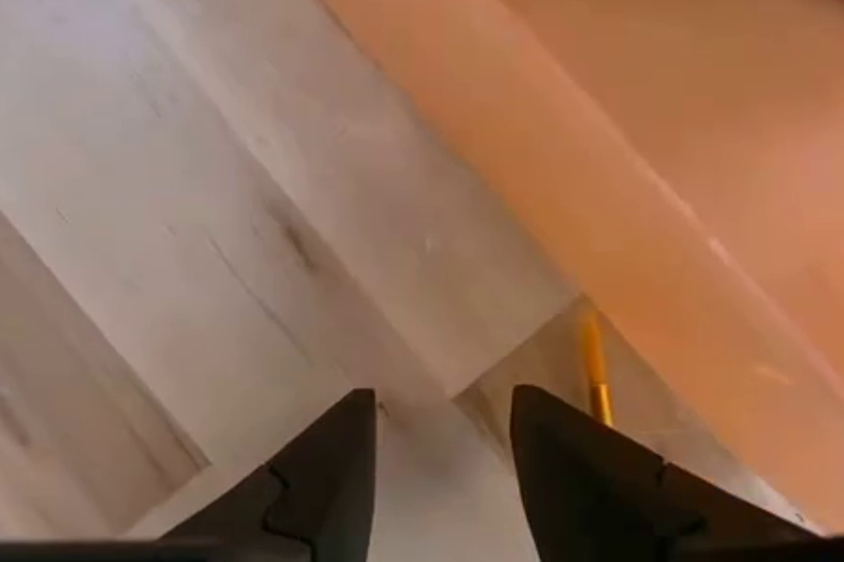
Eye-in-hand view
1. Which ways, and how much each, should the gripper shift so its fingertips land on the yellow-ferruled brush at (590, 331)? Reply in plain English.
To bring the fingertips to the yellow-ferruled brush at (590, 331), the gripper must move 0.026 m right, 0.011 m up and 0.010 m forward.
